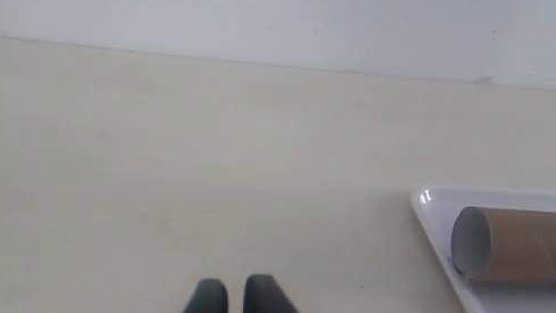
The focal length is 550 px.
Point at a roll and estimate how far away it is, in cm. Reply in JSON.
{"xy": [499, 244], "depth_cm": 34.8}
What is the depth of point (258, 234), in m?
0.405
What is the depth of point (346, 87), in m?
0.639
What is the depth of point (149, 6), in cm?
62.7
